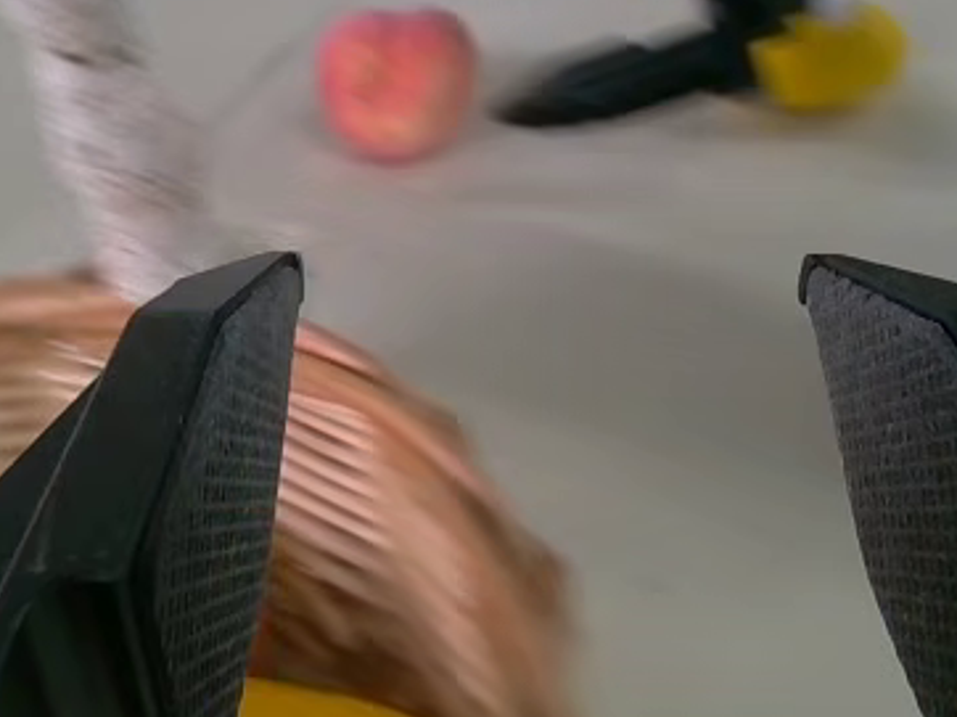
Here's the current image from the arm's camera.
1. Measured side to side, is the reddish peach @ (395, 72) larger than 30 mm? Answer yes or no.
yes
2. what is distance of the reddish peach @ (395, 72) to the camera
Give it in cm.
In this image, the depth of the reddish peach @ (395, 72) is roughly 39.9 cm.
